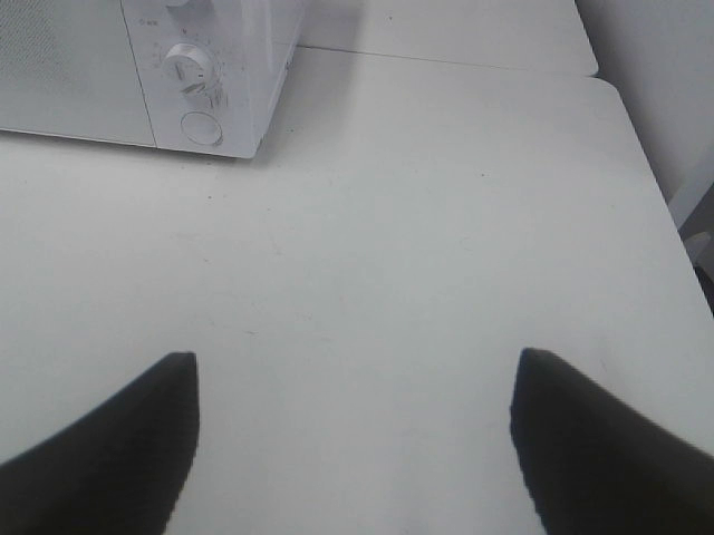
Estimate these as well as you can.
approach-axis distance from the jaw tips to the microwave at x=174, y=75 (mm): 366
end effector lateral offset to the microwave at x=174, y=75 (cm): 13.7 to the left
